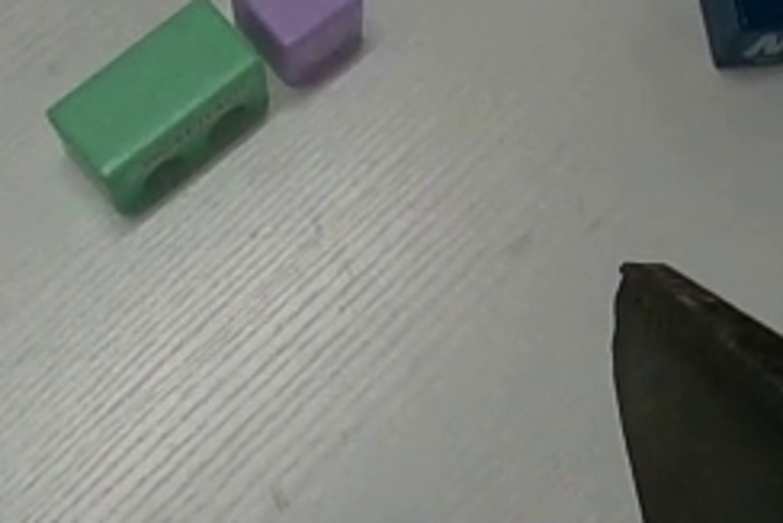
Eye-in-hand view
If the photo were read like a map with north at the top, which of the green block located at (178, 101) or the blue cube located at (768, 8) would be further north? the blue cube
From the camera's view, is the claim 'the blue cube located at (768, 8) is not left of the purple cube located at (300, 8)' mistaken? no
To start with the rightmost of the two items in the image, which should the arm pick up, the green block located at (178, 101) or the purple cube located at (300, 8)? the purple cube
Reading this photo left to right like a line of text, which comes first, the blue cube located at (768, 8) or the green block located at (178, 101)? the green block
